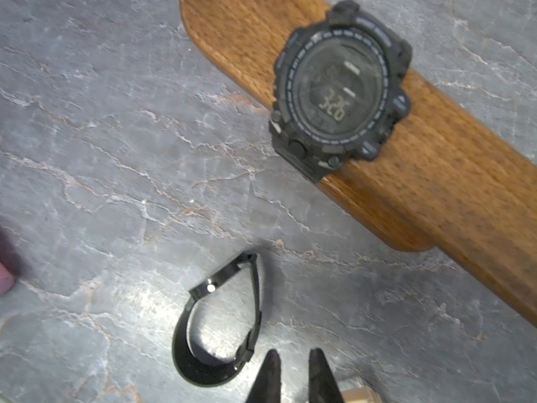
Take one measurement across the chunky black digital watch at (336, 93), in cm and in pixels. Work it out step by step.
Physical size ~ 5.0 cm
Edges: (282, 52), (389, 135)
Size in the image = sqrt((389 - 282)**2 + (135 - 52)**2) = 135 px
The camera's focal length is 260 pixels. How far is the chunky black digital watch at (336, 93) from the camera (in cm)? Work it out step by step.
Depth = focal length * physical size / size in the image = 260 * 5.0 / 135 = 9.6 cm
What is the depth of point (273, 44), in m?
0.11
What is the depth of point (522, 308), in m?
0.12
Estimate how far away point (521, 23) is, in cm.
21.7
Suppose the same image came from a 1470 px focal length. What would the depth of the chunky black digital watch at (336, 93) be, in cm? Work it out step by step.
Depth = focal length * physical size / size in the image = 1470 * 5.0 / 135 = 54.4 cm
